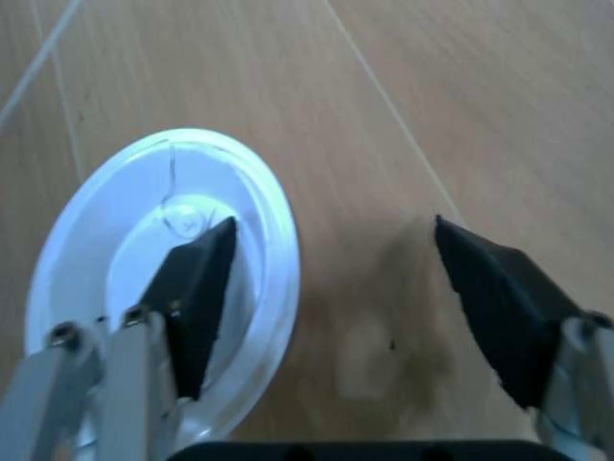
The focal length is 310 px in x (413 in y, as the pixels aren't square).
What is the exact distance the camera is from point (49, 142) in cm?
16.1

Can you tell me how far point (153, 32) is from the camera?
7.21 inches

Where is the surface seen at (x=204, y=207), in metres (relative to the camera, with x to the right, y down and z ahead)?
(-0.048, -0.009, 0.148)

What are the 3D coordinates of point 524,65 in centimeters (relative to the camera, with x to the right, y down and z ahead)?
(12.2, -7.0, 17.1)

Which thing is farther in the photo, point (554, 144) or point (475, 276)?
point (554, 144)

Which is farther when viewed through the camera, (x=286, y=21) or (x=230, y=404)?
(x=286, y=21)

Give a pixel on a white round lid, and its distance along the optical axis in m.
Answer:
[132,262], 0.143 m

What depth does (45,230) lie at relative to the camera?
0.147 metres

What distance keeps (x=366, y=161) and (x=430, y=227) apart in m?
0.038

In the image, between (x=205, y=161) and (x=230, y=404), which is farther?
(x=205, y=161)

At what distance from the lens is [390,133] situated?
159 millimetres

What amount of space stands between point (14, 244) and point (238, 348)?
117 mm

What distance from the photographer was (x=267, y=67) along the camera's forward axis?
17.4 cm

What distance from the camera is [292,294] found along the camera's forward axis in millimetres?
128

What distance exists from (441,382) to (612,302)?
0.081 meters

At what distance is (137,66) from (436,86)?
0.552ft

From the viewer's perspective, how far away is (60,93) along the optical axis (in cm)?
17.1

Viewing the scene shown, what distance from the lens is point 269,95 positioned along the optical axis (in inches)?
6.61
